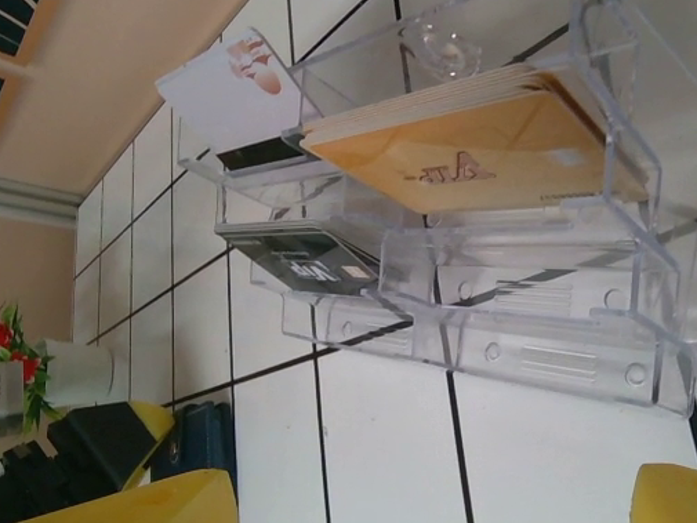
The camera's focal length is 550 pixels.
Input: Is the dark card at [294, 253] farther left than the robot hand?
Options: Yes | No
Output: Yes
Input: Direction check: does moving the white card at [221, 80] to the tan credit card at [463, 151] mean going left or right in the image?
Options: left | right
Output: right
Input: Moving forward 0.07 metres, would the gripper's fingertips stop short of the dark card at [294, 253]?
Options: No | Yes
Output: Yes
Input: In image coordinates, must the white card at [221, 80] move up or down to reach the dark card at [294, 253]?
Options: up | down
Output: down
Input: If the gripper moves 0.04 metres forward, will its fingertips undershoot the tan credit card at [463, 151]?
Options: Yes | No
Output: Yes
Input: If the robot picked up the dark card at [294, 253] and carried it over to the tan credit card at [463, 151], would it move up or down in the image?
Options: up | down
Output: up
